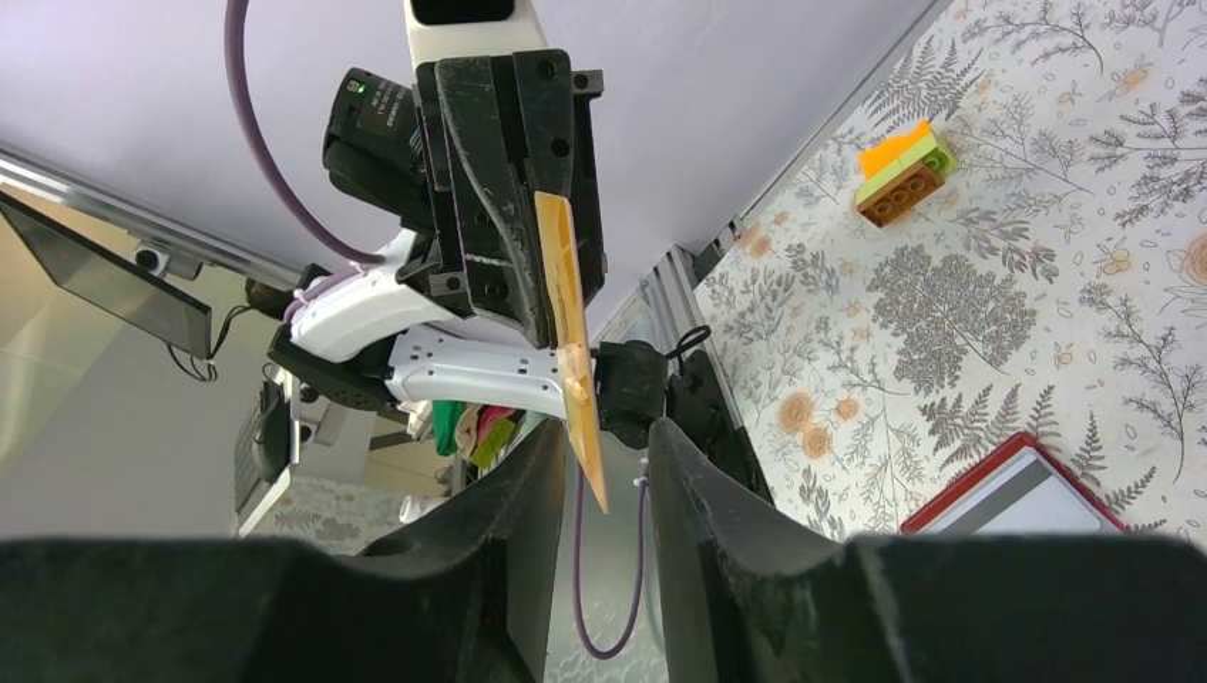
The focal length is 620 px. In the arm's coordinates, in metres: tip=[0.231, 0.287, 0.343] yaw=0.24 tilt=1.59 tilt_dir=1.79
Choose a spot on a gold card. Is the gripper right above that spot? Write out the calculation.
Gold card: at (555, 219)
Going straight down, the gripper lands at: (1172, 654)
Offset right in the picture ≈ 0.010 m (as if seen from straight overhead; perspective puts the point's pixel left of the landing spot)
Offset up in the picture ≈ 0.052 m
Picture right, in the arm's axes = (cos(yaw), sin(yaw)) = (cos(0.24), sin(0.24)) = (0.971, 0.238)
Picture up, in the arm's axes = (-sin(yaw), cos(yaw)) = (-0.238, 0.971)
Move = offset right × picture right + offset up × picture up = 0.010 × (0.971, 0.238) + 0.052 × (-0.238, 0.971) = (-0.003, 0.053) m
Target = tip + move = (0.231, 0.287) + (-0.003, 0.053) = (0.228, 0.340) m
Distance to move = √((-0.003)² + 0.053²) = 0.053 m
Lined up (within 0.02 m)? 0.053 ≥ 0.02, so no
